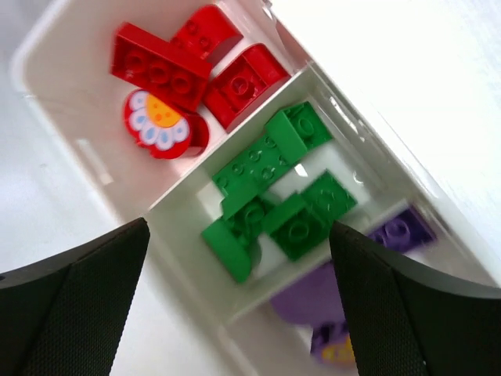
Query: Which of the purple brick near (x=405, y=233) or the lego near (x=150, y=63) survives longer if the picture is cropped upward from its bottom?
Result: The lego
Query: If you walked around to the far side and faced the camera, would the lego near (x=150, y=63) be on your right or left relative to the purple brick near (x=405, y=233)?
Result: Right
Query: Suppose the purple brick near (x=405, y=233) stays put and the lego near (x=150, y=63) gets nudged away from it. Seen from the camera, does the lego near (x=150, y=63) slide right or left?
Result: Left
